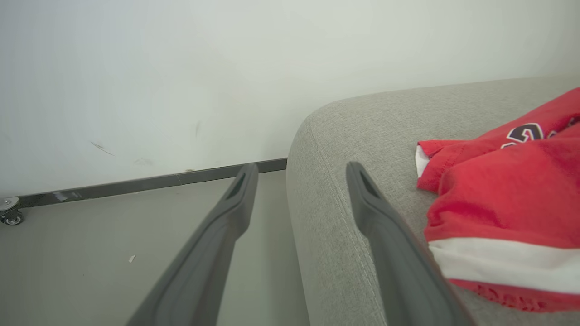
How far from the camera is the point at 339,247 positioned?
19.3cm

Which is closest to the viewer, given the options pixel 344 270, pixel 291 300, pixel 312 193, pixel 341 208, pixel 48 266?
pixel 344 270

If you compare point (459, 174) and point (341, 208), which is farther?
point (341, 208)

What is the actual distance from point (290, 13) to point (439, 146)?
416 mm

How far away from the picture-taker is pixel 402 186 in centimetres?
18.9

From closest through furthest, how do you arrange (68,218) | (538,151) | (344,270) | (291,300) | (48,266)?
(538,151)
(344,270)
(291,300)
(48,266)
(68,218)

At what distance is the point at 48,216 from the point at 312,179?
2.702ft

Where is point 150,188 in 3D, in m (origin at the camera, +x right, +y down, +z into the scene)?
(-0.435, 0.091, 0.682)

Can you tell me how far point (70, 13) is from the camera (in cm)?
39.6

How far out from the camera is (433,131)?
0.770ft

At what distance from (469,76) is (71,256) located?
115.4cm

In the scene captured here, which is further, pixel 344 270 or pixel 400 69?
pixel 400 69

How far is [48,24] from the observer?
1.305 ft

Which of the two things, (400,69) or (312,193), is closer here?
(312,193)

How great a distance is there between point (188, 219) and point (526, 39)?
3.378 feet

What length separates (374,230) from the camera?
80 millimetres

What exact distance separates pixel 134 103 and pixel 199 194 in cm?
29.2

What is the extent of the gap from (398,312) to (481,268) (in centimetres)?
6.4

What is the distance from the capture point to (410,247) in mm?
67

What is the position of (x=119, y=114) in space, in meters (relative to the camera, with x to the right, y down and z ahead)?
(-0.417, -0.107, 0.532)

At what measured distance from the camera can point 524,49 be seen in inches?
23.46

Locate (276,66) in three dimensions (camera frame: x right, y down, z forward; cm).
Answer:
(-3.5, -21.8, 52.6)

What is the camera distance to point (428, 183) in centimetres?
17.0
